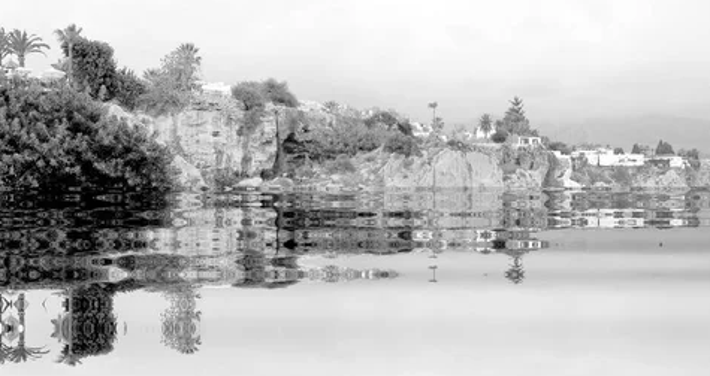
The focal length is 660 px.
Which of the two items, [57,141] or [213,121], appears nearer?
[57,141]

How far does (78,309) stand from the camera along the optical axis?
9.28m

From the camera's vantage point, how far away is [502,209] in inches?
1103

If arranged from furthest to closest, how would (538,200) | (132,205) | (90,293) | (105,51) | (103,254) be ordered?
1. (105,51)
2. (538,200)
3. (132,205)
4. (103,254)
5. (90,293)

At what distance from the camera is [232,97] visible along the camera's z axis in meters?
72.1

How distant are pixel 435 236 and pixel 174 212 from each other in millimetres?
8134

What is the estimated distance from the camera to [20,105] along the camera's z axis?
2354 centimetres

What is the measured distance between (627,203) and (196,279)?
2831cm

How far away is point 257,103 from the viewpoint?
7112 centimetres

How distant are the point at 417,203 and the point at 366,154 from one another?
40919 mm

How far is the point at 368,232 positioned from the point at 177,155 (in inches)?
1683

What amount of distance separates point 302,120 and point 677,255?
203ft

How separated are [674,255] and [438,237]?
527 centimetres

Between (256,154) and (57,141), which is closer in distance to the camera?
(57,141)

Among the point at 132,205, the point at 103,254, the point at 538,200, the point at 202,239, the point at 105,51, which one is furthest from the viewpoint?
the point at 105,51

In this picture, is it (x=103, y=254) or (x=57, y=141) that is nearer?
(x=103, y=254)

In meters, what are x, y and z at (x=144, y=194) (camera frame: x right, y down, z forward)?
(-8.02, 0.26, 24.95)

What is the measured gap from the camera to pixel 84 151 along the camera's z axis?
23.8 meters

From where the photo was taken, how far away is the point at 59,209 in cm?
1810

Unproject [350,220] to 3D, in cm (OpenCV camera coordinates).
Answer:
(-15, 103, 2121)

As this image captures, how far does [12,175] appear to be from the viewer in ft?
74.6

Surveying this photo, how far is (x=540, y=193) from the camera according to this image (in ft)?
170

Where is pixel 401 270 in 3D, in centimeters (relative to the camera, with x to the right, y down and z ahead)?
(85, 152, 1214)
